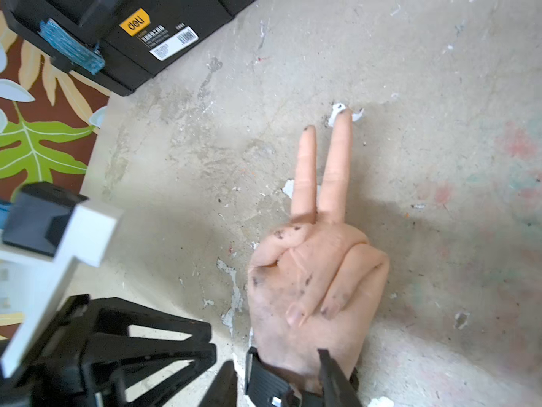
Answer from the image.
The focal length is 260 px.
### Within 2.4 cm, is the end effector aimed at the black rubbery-strapped watch near (x=266, y=386)?
nope

### How far away along the pointing direction is the black rubbery-strapped watch near (x=266, y=386) from the gripper fingertips in centimeters? Leave out the unit.
3.4

